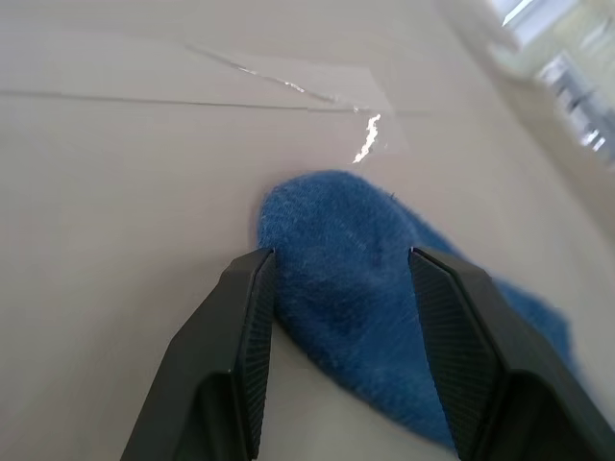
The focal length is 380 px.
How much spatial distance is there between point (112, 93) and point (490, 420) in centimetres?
12.6

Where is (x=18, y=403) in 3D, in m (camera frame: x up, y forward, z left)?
(-0.030, 0.066, 0.051)

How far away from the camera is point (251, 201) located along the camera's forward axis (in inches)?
4.41

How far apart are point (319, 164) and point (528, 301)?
0.122 m

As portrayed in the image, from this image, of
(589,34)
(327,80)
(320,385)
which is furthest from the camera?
(589,34)

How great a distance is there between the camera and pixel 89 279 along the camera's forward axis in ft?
0.270

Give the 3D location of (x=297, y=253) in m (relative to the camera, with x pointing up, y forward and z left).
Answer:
(-0.006, 0.114, 0.003)

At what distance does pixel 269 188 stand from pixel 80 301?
0.197 feet

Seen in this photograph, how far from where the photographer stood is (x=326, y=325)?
0.107 meters

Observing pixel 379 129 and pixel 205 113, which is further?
pixel 379 129

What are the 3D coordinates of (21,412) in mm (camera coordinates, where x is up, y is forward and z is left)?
(-32, 65, 50)

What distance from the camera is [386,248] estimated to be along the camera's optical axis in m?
0.130

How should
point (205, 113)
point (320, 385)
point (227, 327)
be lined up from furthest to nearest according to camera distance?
point (205, 113), point (320, 385), point (227, 327)

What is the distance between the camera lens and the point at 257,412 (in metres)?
0.071

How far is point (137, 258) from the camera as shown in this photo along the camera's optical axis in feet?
0.292

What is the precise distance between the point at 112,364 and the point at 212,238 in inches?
1.50

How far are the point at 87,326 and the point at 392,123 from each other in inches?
6.94

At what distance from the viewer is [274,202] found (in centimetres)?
11.8

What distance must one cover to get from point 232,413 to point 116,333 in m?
0.032

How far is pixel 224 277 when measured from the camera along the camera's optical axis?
0.087 meters

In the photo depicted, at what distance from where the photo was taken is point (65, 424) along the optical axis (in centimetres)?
6.8

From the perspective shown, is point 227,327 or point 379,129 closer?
point 227,327

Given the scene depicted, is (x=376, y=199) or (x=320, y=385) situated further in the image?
(x=376, y=199)
